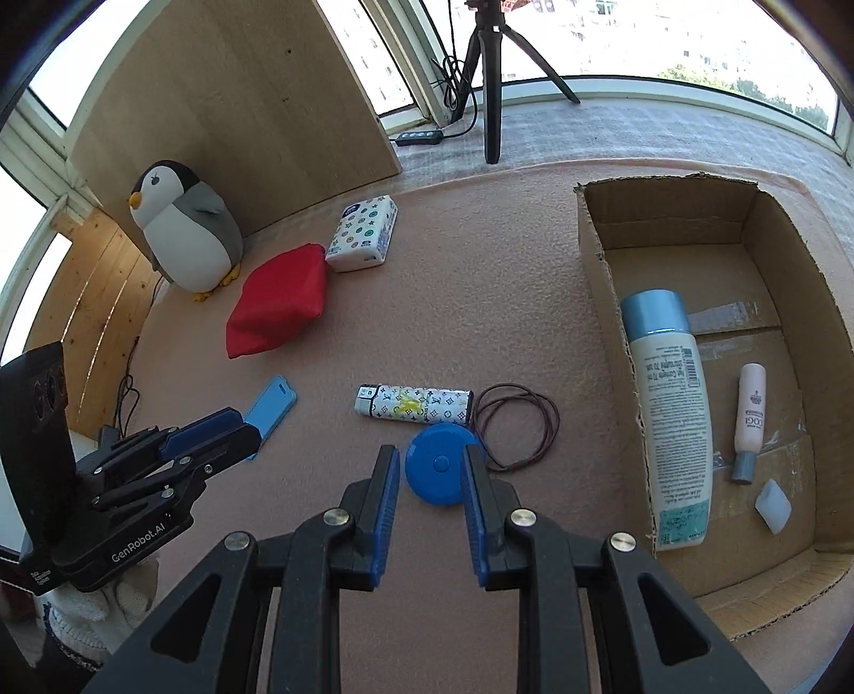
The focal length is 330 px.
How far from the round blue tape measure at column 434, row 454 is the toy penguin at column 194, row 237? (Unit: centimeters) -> Around 38.8 centimeters.
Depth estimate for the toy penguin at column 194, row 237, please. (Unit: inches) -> Around 12.3 inches.
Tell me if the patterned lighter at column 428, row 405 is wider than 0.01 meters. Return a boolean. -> True
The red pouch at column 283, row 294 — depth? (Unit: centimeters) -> Around 25.1 centimeters.
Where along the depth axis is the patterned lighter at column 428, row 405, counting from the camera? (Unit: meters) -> Around 0.207 meters.
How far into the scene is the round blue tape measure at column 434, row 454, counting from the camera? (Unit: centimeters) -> Around 19.0 centimeters.
